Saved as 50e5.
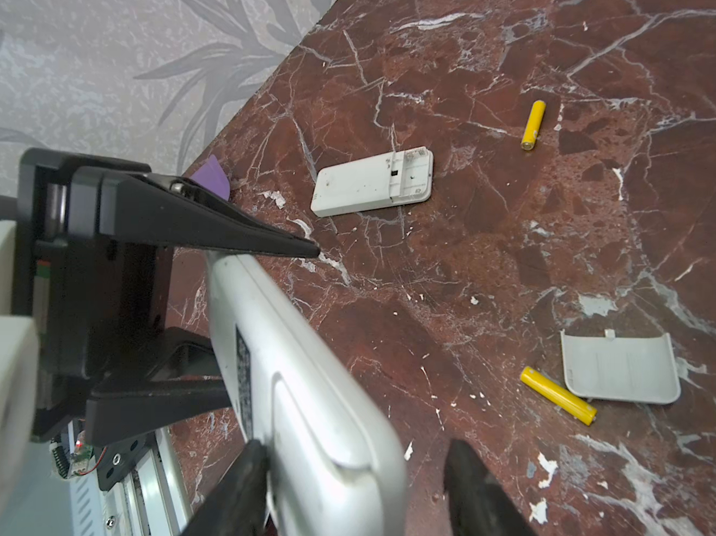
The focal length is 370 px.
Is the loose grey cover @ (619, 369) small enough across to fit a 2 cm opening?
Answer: Nope
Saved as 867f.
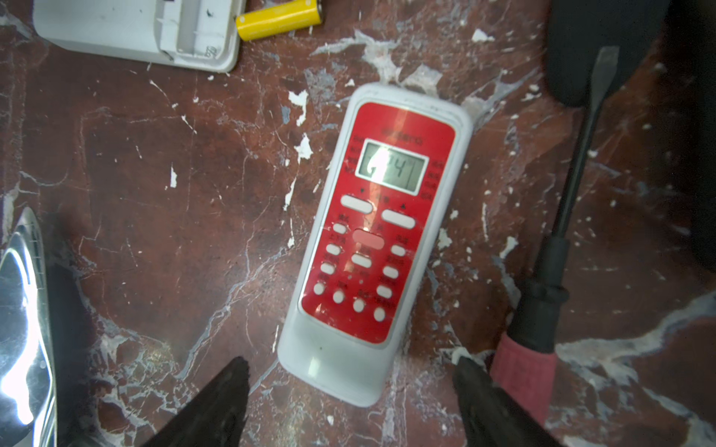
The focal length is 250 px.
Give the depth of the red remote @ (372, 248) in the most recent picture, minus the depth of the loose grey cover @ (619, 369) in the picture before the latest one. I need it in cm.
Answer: -11 cm
